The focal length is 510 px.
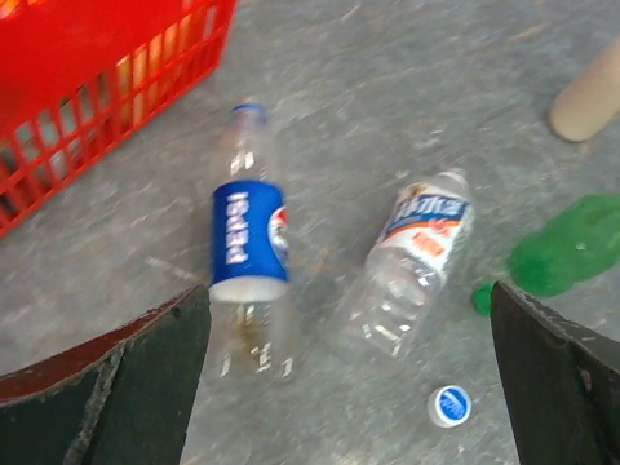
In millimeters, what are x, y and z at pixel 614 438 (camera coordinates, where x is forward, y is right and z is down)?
(76, 49, 33)

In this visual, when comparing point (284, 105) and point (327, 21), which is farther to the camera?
point (327, 21)

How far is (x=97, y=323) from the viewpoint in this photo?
0.37m

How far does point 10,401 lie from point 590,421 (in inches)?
3.62

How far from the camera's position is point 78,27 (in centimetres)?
28.2

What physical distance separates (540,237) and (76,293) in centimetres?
37.0

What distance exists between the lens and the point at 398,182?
48.2 cm

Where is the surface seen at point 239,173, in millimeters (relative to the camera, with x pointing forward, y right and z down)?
(408, -55, -47)

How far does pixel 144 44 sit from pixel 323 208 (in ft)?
0.63

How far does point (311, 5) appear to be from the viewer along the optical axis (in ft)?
1.83

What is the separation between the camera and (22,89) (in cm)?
28.4

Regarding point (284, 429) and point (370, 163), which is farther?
point (370, 163)

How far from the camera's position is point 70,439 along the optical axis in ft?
0.26

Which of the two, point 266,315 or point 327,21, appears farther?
point 327,21

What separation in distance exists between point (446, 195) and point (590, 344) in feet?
1.04

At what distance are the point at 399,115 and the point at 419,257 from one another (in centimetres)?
20.3

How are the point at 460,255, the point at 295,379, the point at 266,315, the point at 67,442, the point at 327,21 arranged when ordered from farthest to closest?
the point at 327,21, the point at 460,255, the point at 295,379, the point at 266,315, the point at 67,442

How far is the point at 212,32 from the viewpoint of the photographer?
1.380ft

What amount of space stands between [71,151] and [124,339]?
31.0cm

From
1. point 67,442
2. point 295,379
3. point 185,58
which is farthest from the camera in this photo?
point 185,58

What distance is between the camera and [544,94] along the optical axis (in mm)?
583

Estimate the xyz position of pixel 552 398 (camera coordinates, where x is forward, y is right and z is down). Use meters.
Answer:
(0.100, 0.050, 0.034)

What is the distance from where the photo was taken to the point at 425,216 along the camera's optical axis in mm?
391
